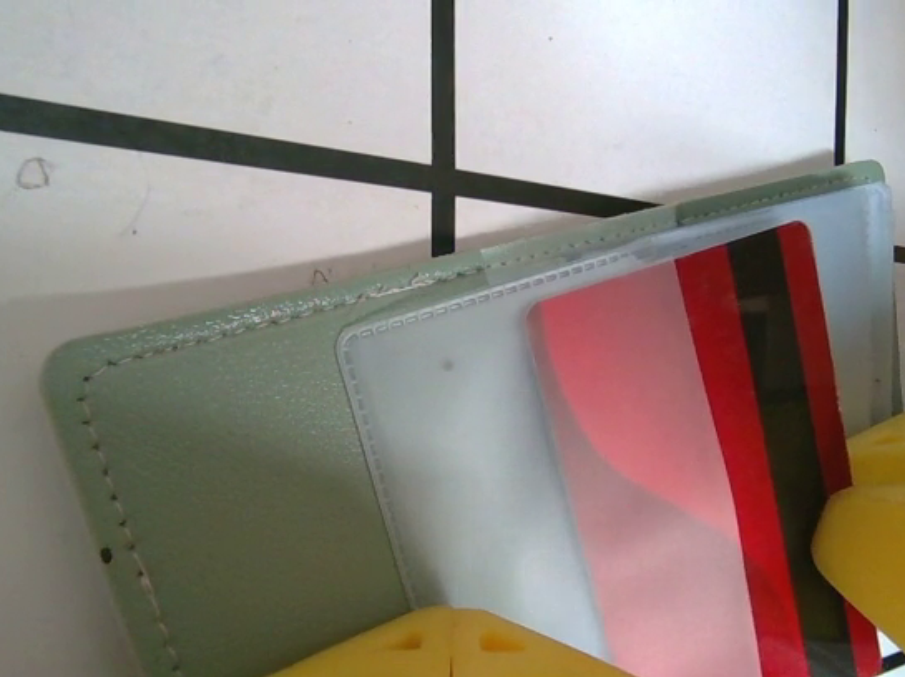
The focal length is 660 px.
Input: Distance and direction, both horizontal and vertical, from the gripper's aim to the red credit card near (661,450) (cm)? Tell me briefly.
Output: Roughly 3.3 cm to the right and 2.0 cm up.
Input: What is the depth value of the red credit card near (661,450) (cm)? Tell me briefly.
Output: The red credit card near (661,450) sits about 10.2 cm away.
